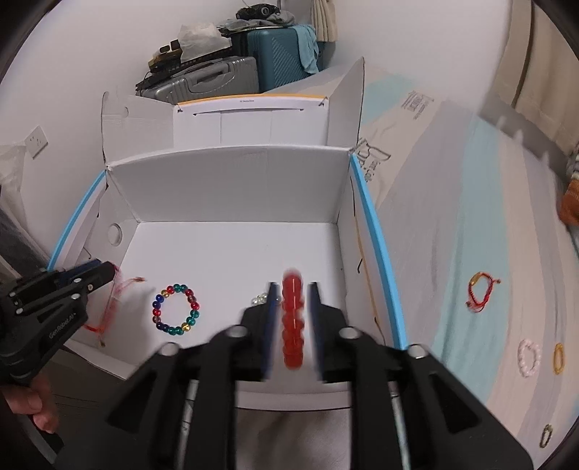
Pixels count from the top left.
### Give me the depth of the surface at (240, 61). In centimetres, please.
62.3 centimetres.

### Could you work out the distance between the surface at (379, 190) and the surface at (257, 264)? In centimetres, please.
24.7 centimetres.

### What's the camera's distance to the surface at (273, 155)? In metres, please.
0.232 metres.

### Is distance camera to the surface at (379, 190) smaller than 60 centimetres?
Yes.

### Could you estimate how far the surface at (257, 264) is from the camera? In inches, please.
10.8 inches.

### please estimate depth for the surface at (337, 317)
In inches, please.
3.4 inches.

